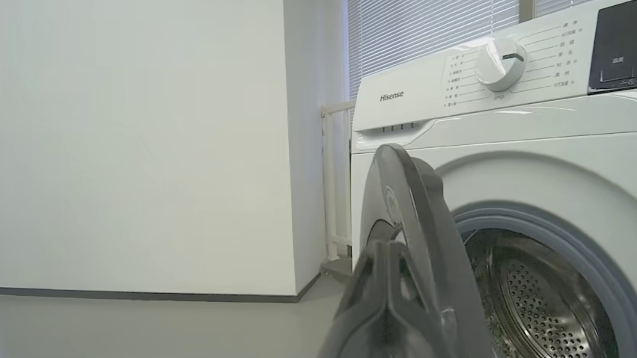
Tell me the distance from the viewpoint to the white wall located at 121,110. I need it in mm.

That's 1662 millimeters.

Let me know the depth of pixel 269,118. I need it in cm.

About 153.7 centimeters from the camera.

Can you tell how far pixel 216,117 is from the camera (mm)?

That's 1599 millimeters.

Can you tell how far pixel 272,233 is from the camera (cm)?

Somewhere near 160.0 centimeters.

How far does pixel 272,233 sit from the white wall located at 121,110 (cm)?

Close to 80.4 centimeters.

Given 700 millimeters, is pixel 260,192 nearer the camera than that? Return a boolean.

false

